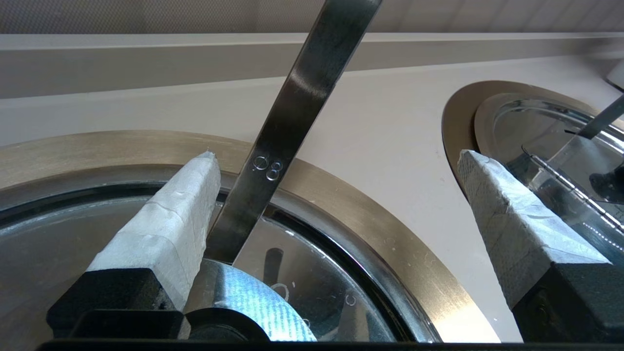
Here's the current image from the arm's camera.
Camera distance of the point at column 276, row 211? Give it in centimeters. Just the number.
16.1

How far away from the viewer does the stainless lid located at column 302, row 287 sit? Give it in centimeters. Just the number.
14.3

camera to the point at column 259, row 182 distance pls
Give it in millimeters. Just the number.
109

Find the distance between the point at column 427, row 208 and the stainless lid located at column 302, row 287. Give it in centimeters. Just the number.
9.7

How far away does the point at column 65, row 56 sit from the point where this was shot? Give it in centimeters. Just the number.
17.1

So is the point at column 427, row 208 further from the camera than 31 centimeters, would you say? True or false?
false

